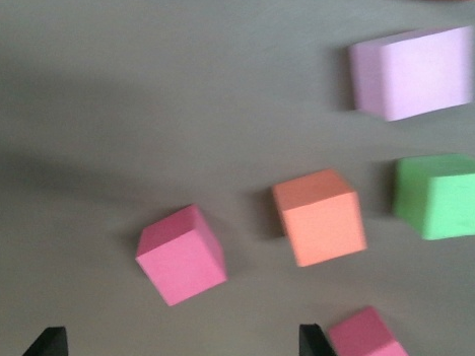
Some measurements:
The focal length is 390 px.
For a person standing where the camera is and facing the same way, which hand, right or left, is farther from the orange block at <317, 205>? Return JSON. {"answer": "left"}
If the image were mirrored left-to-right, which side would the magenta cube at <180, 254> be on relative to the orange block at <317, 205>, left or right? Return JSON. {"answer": "right"}
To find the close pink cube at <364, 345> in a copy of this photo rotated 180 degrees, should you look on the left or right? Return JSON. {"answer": "left"}
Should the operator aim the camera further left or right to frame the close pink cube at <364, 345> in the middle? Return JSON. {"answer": "right"}
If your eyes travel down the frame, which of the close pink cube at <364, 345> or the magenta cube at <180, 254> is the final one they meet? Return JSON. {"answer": "the close pink cube"}
